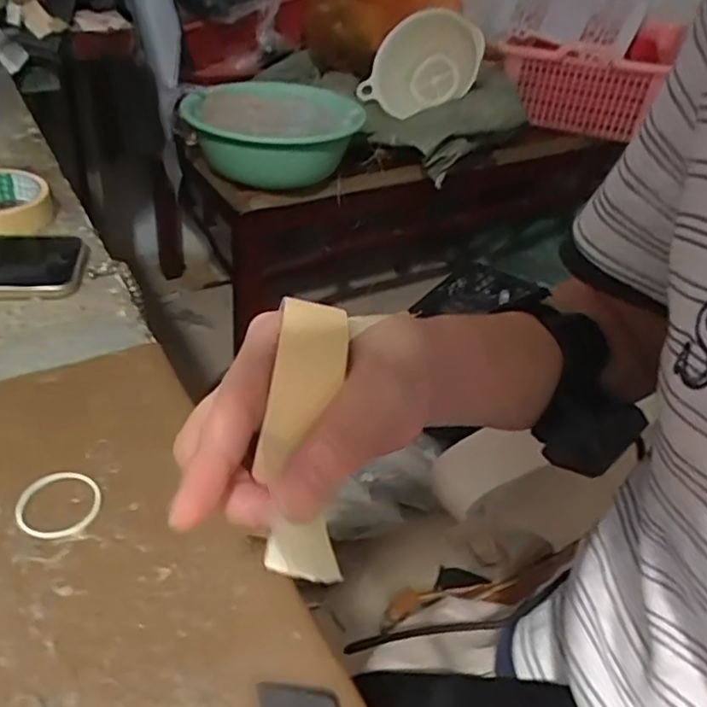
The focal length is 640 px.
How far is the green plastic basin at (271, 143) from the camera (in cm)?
115.6
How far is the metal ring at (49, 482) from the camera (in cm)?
32.4
